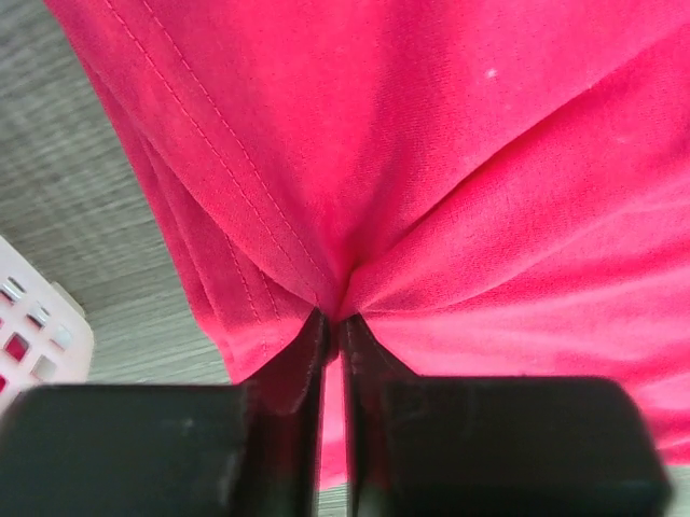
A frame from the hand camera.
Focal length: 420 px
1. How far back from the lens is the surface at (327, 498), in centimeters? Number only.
24.5
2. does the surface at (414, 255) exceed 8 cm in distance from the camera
Yes
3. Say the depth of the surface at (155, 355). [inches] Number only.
6.8
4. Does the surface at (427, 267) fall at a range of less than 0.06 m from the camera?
No
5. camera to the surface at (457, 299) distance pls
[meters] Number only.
0.129
